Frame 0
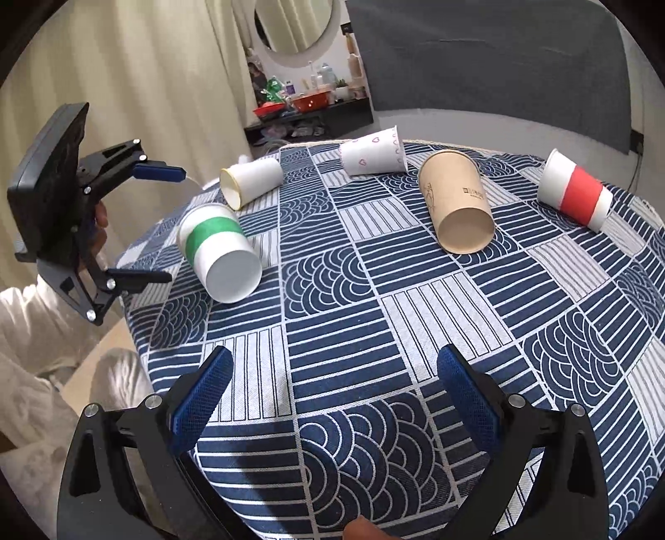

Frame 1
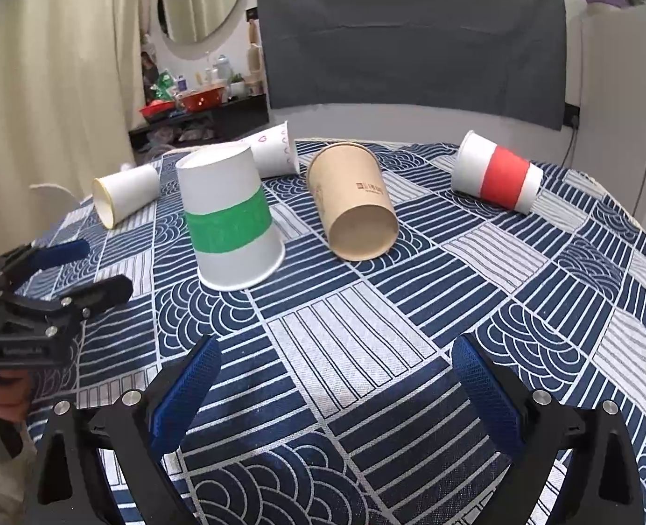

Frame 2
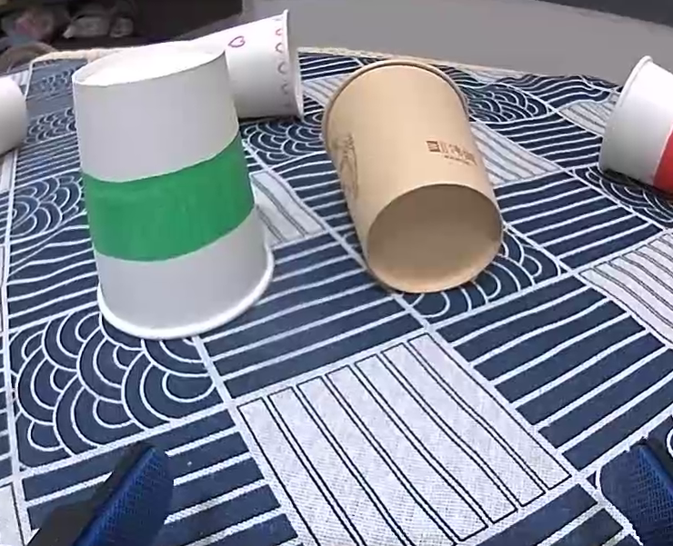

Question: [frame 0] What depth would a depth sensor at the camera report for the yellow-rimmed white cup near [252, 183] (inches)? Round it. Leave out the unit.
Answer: 14

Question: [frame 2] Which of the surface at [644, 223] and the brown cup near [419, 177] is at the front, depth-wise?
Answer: brown cup near [419, 177]

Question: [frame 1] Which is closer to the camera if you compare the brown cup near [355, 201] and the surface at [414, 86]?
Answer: brown cup near [355, 201]

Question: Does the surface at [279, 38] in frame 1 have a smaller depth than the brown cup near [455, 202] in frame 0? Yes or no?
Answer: no

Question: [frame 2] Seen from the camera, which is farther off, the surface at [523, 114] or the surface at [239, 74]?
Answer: surface at [523, 114]

